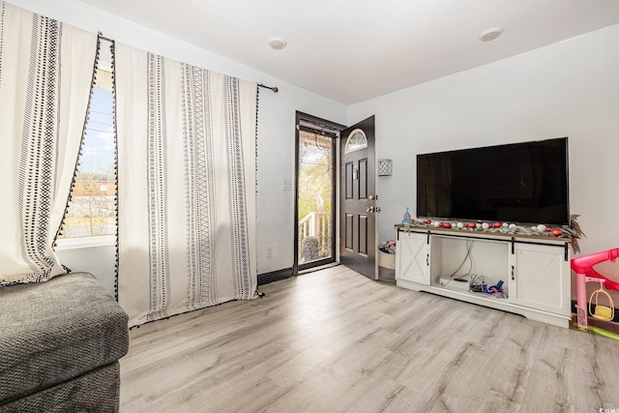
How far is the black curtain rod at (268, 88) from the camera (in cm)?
314.1
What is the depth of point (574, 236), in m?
2.29
